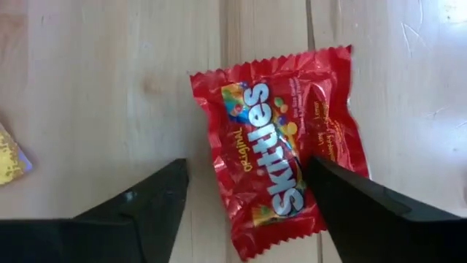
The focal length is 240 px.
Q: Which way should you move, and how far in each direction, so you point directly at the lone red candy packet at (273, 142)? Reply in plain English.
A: The in-plane displacement between the gripper axis and the lone red candy packet at (273, 142) amounts to 5 mm to the right and 20 mm up.
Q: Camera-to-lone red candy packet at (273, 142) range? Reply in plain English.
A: Measured from the camera, the lone red candy packet at (273, 142) is 89 mm away.
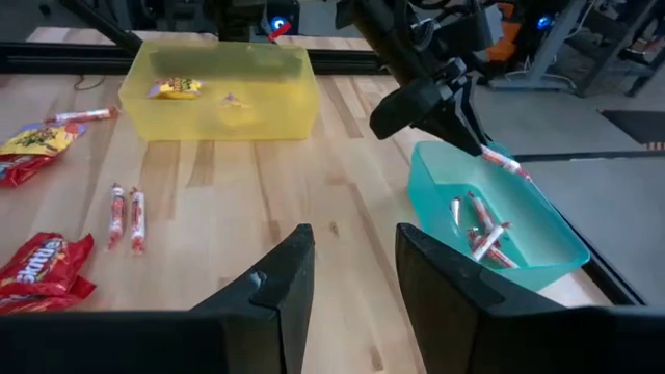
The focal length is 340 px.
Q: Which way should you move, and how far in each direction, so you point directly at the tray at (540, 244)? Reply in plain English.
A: The in-plane displacement between the gripper axis and the tray at (540, 244) amounts to 225 mm to the right and 139 mm down.
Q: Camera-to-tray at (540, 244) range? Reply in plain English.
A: Measured from the camera, the tray at (540, 244) is 378 mm away.
